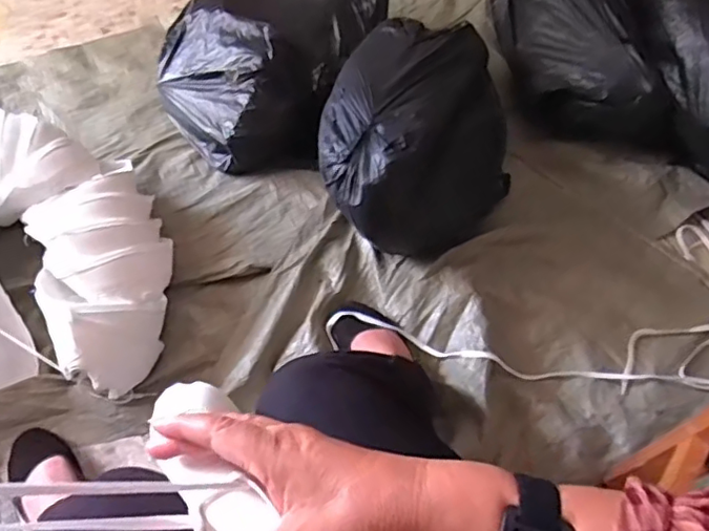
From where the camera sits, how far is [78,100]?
1.239 m

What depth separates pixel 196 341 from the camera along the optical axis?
0.956 metres

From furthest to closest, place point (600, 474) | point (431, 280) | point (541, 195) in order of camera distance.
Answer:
point (541, 195) > point (431, 280) > point (600, 474)

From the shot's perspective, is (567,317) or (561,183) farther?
(561,183)

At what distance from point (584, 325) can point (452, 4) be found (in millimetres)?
831

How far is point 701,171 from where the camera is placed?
116.2cm

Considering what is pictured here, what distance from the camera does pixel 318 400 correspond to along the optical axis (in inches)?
17.63

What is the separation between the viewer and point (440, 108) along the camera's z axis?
37.43 inches

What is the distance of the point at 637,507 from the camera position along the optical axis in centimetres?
32.7

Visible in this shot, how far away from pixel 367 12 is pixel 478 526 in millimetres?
1015

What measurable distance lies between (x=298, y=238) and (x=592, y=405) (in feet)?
1.749

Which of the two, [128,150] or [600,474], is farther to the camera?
[128,150]

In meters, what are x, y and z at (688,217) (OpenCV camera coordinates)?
(0.600, -0.087, 1.145)

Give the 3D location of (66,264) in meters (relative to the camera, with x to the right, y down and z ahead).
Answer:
(-0.424, -0.001, 0.892)

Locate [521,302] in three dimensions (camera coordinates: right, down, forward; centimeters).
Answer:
(26.8, 6.0, 101.6)

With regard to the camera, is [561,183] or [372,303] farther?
[561,183]

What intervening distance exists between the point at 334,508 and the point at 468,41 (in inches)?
37.79

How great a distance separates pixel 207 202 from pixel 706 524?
93.3 centimetres

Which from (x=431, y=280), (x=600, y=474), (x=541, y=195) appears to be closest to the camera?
(x=600, y=474)

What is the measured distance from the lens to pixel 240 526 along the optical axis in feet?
1.243

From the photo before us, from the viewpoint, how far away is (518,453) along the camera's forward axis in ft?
2.905

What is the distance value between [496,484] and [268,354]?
2.075ft

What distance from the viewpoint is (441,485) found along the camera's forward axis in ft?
1.113
